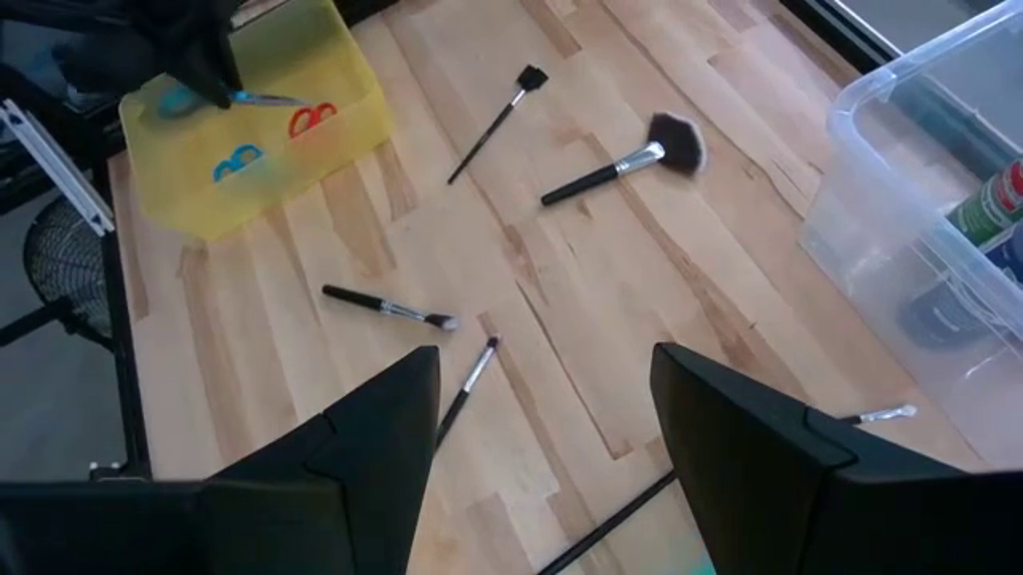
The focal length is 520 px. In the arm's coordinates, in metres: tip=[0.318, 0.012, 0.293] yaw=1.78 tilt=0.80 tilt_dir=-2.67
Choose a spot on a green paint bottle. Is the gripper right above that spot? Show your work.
Green paint bottle: pixel (988, 213)
Going straight down, the gripper lands at: (629, 472)
Error right in the picture ≈ 0.242 m
Error up in the picture ≈ 0.150 m
Picture right, in the arm's axes = (cos(yaw), sin(yaw)) = (cos(1.78), sin(1.78)) = (-0.208, 0.978)
Picture up, in the arm's axes = (-sin(yaw), cos(yaw)) = (-0.978, -0.208)
Move = error right × picture right + error up × picture up = 0.242 × (-0.208, 0.978) + 0.150 × (-0.978, -0.208) = (-0.197, 0.205) m
Goal = tip + move = (0.318, 0.012) + (-0.197, 0.205) = (0.121, 0.217) m
Distance to move = √((-0.197)² + 0.205²) = 0.284 m
Lined up (within 0.02 m)? 0.284 ≥ 0.02, so no
